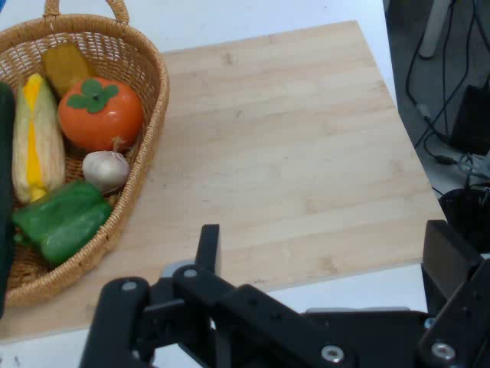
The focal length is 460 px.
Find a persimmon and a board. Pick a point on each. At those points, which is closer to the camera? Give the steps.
Persimmon: at (99, 115), depth ≈ 49.7 cm
Board: at (283, 152), depth ≈ 54.7 cm
Compare the depths: 49.7 < 54.7
Closer to the camera: persimmon
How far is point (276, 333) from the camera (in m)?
0.10
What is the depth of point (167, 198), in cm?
51.8
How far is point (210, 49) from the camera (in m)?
0.65
